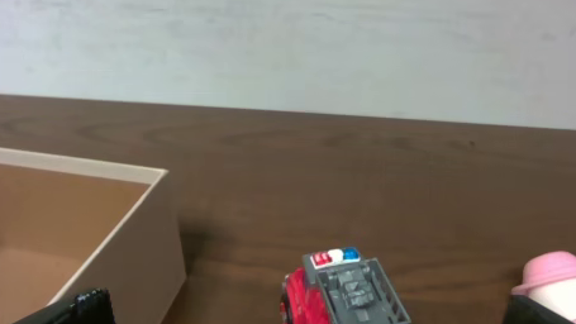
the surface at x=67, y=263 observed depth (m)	0.345
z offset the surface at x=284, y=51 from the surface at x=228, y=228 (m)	0.187
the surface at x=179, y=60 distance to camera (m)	0.603
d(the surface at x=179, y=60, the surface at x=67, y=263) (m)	0.348
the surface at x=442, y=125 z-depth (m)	0.594
